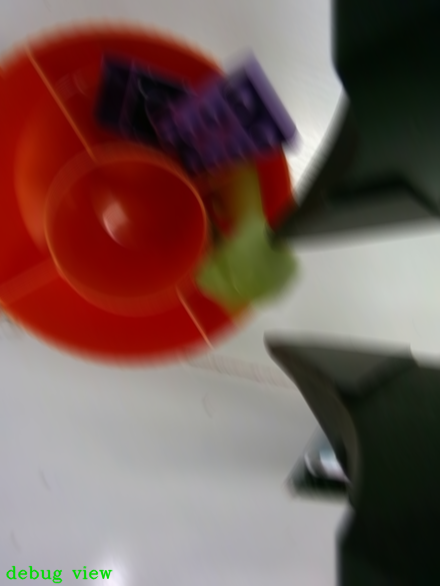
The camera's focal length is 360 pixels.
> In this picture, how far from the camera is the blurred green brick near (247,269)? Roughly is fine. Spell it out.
one hundred fifty-three millimetres
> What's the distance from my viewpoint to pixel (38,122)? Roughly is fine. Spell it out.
one hundred ninety-four millimetres
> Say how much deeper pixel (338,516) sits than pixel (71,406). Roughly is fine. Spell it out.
one hundred fifteen millimetres
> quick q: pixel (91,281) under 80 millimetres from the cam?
no
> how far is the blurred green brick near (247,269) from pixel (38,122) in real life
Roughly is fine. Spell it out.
one hundred forty-four millimetres
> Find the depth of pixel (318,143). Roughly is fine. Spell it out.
two hundred fifty-three millimetres
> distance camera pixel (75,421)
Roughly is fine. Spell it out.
three hundred millimetres
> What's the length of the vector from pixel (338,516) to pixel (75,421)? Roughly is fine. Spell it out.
three hundred sixteen millimetres
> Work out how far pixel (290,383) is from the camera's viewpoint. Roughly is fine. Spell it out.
three hundred twenty-five millimetres
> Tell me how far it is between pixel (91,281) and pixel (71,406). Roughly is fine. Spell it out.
one hundred eighty-seven millimetres
